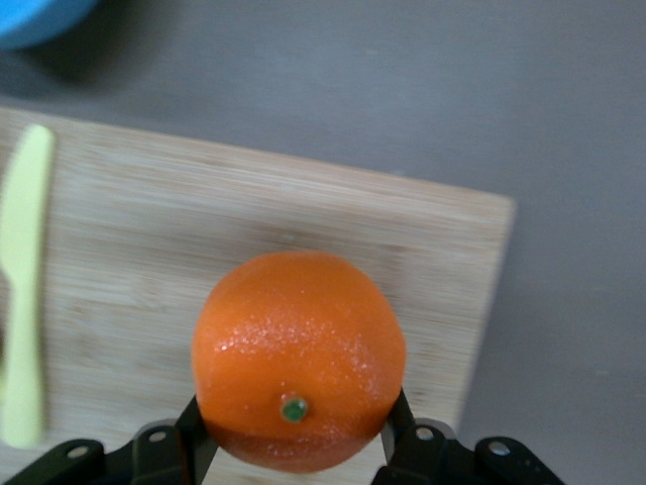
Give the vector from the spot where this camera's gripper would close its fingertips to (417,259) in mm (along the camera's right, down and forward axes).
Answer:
(58, -56, 40)

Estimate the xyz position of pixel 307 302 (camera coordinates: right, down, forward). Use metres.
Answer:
(-0.006, 0.017, 0.117)

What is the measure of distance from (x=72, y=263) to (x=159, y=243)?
47mm

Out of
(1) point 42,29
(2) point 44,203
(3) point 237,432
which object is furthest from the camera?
(2) point 44,203

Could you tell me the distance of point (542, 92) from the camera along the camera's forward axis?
20.3cm

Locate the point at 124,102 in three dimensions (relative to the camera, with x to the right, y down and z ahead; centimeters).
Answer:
(-10.3, -7.3, 19.7)

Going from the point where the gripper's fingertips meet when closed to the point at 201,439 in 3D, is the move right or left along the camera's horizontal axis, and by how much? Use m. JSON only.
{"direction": "left", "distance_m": 0.031}

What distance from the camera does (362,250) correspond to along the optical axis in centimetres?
20.2

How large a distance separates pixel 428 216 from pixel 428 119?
0.051 metres

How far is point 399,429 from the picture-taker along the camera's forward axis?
0.119 m

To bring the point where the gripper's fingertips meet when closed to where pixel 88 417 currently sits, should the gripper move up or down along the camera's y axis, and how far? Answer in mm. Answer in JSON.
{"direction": "down", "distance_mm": 34}

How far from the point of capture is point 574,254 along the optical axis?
0.220m

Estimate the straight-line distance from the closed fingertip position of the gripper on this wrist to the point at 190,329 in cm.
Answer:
7.9

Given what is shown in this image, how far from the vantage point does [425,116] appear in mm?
203

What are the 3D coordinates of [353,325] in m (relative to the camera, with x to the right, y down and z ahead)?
(0.008, 0.024, 0.118)

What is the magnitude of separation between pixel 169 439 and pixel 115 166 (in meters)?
0.137

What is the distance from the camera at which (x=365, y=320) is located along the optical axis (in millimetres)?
121

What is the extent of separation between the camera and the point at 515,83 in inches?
7.93

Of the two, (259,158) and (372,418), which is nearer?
(372,418)

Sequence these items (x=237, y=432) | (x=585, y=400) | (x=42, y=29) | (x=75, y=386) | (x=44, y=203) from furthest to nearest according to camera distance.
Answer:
(x=585, y=400)
(x=75, y=386)
(x=44, y=203)
(x=42, y=29)
(x=237, y=432)

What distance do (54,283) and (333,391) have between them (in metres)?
0.171

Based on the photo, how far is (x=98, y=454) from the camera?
0.106m

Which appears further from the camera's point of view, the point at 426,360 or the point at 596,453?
the point at 596,453

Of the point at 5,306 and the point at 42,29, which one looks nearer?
the point at 42,29

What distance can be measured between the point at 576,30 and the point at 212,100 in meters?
0.189

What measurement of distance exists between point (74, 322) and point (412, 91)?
216mm

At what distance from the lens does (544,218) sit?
8.50 inches
